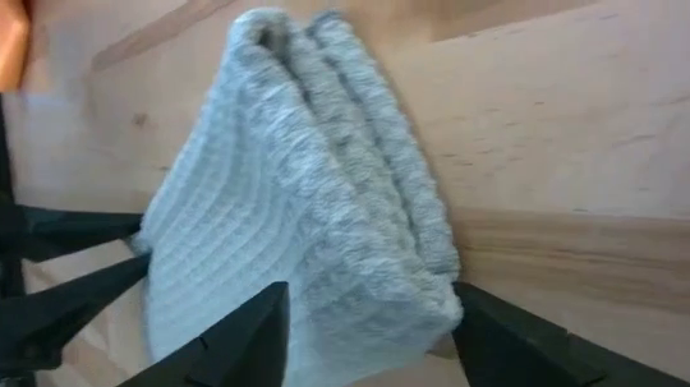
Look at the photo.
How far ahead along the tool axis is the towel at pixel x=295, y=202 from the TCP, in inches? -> 0.5
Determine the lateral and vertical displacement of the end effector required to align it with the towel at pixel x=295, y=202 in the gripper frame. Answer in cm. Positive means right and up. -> (-2.3, 2.3)
